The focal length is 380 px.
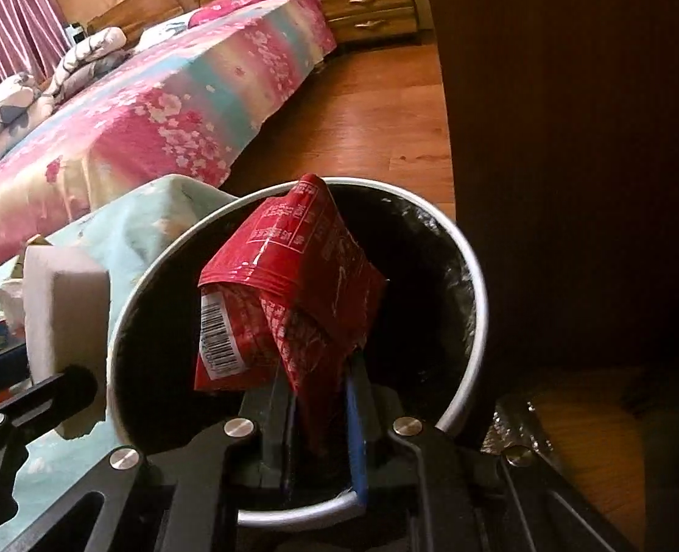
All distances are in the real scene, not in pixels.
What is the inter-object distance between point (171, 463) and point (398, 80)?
1.74 m

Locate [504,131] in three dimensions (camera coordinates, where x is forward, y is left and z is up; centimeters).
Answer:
(28.1, -14.0, 11.9)

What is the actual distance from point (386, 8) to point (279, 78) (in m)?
0.93

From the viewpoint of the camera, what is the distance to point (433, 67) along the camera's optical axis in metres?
1.54

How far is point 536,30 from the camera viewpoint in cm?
20.9

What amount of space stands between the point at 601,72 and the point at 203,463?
34.2 centimetres

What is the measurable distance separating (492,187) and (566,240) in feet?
0.34

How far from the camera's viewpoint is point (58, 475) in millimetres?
160

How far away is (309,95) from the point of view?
1.60 meters

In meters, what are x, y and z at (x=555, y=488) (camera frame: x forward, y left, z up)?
(0.058, -0.043, -0.042)

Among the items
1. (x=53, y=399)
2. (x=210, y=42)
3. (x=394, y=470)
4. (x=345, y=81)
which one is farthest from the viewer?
(x=345, y=81)

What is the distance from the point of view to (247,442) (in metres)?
0.07

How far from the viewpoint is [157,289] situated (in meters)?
0.20

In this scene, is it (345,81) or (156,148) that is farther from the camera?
(345,81)

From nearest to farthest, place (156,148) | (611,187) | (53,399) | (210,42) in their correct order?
(53,399) < (611,187) < (156,148) < (210,42)

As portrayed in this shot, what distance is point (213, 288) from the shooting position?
0.413 feet

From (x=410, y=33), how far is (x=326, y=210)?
2107mm

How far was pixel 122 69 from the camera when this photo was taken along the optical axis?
1.25 metres

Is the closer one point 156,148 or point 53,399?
point 53,399

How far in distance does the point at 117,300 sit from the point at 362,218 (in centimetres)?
18.8

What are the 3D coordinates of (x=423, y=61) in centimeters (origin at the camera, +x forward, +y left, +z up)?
(160.8, -42.4, 103.6)

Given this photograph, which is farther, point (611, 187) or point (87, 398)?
point (611, 187)

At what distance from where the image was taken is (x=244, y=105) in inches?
42.22
